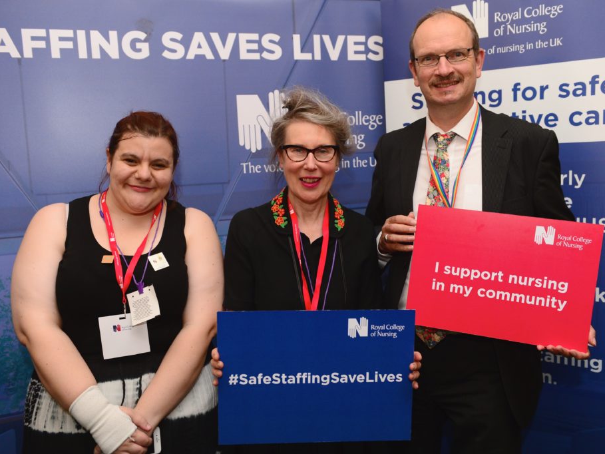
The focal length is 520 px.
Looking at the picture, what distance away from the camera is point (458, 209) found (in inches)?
75.2

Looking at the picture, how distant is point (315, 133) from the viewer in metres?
2.08

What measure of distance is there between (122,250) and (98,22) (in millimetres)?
1441

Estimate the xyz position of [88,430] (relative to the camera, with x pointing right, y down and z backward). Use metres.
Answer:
(-0.77, 0.74, -1.90)

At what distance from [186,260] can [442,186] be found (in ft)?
3.52

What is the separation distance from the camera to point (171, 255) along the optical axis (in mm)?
2071

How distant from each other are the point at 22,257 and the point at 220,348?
32.8 inches

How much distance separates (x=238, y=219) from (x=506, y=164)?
1.08 meters

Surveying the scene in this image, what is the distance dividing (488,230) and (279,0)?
1.95 m

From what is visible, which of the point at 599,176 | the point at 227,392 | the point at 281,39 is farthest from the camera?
the point at 281,39

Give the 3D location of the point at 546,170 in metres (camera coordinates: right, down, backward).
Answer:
(0.94, -0.22, -2.02)

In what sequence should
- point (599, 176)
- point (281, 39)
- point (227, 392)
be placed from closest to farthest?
point (227, 392)
point (599, 176)
point (281, 39)

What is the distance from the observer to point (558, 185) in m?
2.05

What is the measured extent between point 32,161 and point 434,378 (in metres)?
2.28

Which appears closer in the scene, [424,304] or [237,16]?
[424,304]

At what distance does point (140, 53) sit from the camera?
9.42 feet

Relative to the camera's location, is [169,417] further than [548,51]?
No

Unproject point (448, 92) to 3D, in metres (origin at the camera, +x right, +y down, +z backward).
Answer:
(0.58, -0.54, -2.08)

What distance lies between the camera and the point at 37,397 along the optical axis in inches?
80.5

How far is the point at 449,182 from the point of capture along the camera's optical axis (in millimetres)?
2110

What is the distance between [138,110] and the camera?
9.71 ft

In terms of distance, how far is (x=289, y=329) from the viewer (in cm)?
184

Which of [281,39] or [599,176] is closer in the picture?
[599,176]
